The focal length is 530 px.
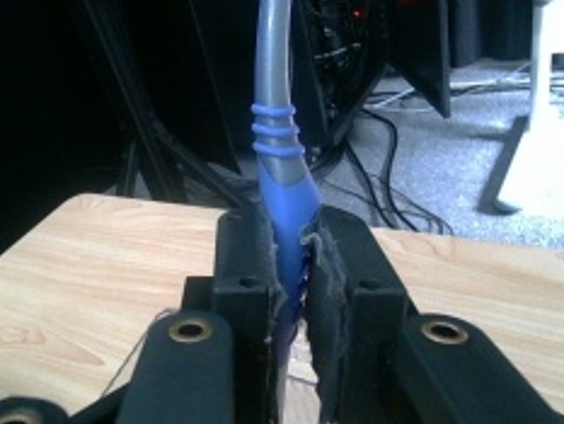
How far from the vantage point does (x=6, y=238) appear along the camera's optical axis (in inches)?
42.81

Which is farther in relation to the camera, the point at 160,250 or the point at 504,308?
the point at 160,250

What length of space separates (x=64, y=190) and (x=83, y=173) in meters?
0.079

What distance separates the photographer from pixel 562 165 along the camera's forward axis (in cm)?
146.0

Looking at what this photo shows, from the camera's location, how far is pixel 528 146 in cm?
156.0

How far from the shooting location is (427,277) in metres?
0.383

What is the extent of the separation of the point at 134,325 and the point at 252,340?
1.172 ft

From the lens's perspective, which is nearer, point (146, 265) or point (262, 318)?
point (262, 318)

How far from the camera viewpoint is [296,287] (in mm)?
103

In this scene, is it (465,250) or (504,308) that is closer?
(504,308)

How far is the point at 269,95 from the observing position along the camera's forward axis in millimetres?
97

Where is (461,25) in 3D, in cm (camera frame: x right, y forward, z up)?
(63.3, 195.9, 66.4)

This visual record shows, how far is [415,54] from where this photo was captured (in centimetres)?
170.6

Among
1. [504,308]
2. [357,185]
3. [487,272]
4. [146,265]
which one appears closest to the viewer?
[504,308]

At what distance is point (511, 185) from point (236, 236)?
1474mm

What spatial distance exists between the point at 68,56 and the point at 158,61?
0.830ft

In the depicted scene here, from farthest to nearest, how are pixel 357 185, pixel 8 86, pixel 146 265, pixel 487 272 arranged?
pixel 357 185 > pixel 8 86 > pixel 146 265 > pixel 487 272

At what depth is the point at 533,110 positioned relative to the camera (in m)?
1.568

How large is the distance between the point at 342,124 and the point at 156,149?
625 millimetres

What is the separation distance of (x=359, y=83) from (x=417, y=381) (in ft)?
6.347

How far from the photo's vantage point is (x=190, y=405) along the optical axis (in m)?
0.057

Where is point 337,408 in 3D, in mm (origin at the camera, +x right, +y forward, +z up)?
(9, 83, -31)

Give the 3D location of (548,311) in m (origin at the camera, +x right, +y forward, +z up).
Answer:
(0.164, 0.339, -0.062)
